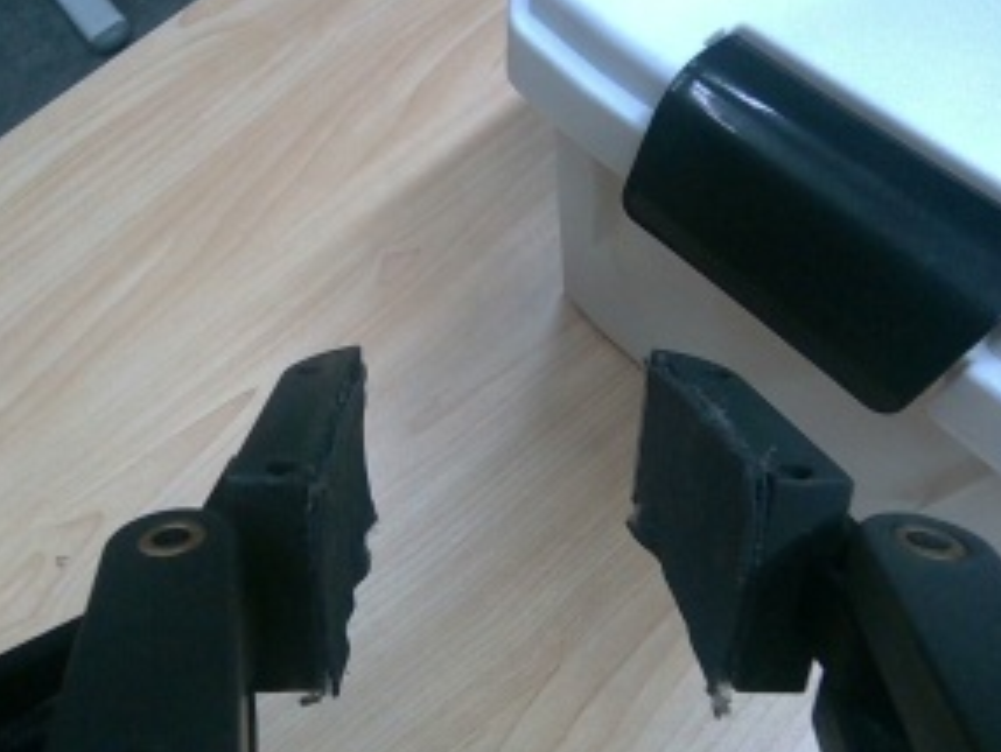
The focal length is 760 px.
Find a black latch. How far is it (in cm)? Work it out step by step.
Pixel: (827, 232)
Endpoints: (651, 118), (990, 335)
Apparent size = √((990 - 651)² + (335 - 118)²) = 403 px
True size ≈ 6.6 cm
Distance from the camera = focal length · true size / apparent size = 760 · 6.6 / 403 = 12.4 cm
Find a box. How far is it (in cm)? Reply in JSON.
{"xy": [918, 36], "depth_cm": 13.5}
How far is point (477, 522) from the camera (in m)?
0.258
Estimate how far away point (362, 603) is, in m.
0.254
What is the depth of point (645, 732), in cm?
22.7
